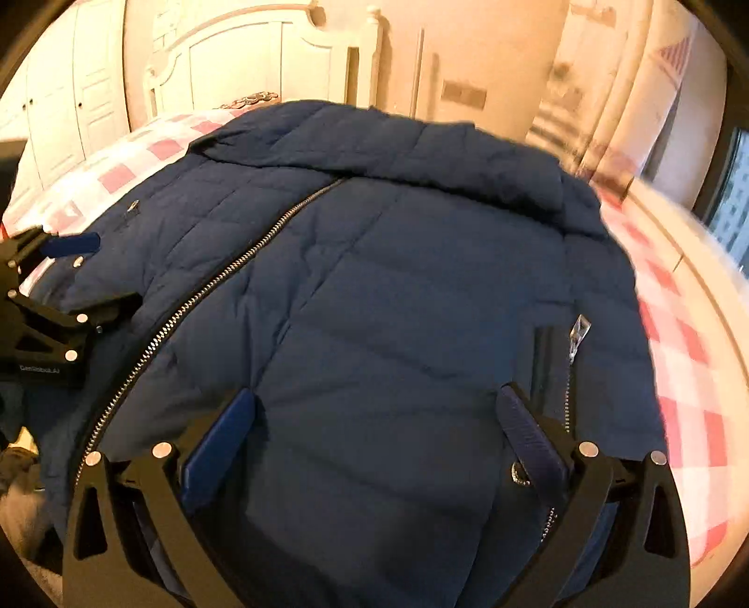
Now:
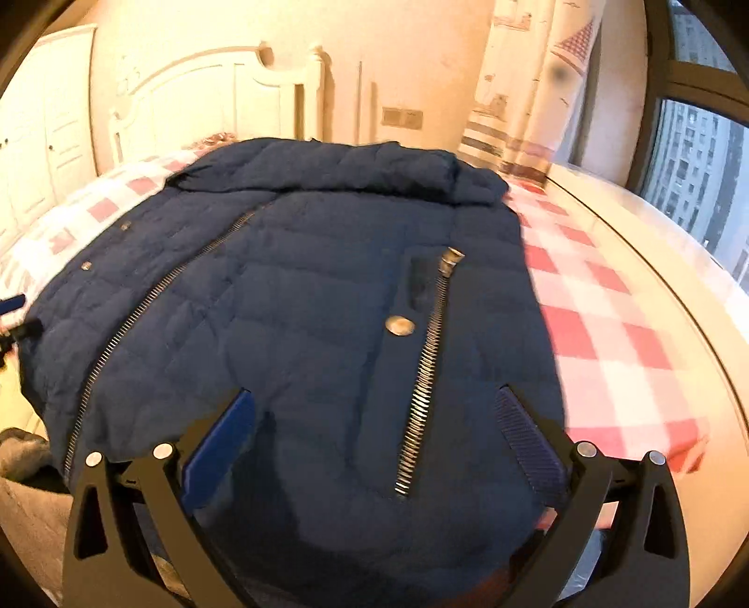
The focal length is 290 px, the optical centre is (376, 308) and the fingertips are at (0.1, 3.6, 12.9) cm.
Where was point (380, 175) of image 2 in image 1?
[479, 177]
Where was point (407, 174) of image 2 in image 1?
[516, 184]
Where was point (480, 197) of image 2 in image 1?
[591, 225]
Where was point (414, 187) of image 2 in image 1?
[523, 201]
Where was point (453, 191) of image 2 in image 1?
[564, 213]
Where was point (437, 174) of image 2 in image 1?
[553, 191]
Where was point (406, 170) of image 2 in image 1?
[514, 178]
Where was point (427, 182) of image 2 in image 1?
[542, 199]
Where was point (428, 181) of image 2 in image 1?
[543, 199]
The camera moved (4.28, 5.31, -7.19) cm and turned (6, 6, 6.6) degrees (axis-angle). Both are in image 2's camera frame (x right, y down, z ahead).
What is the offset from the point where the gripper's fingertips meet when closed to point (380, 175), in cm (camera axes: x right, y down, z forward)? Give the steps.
In image 1: (479, 177)
Lens distortion: too large to triangulate
Estimated depth ≈ 29.4 cm
Right of the camera ≈ 0.5 cm
Down from the camera ≈ -14.6 cm
Offset = (right, down, depth) - fingertips = (0.5, -14.6, 29.4) - (0.1, 3.6, 12.9) = (0.4, -18.2, 16.5) cm
Between the fingers? no
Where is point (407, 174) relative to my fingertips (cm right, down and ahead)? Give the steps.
In image 1: (516, 184)
Lens distortion: too large to triangulate
Estimated depth ≈ 28.8 cm
Right of the camera ≈ 3.4 cm
Down from the camera ≈ -14.4 cm
Offset = (right, down, depth) - fingertips = (3.4, -14.4, 28.8) - (0.1, 3.6, 12.9) = (3.3, -18.0, 15.9) cm
Between the fingers? no
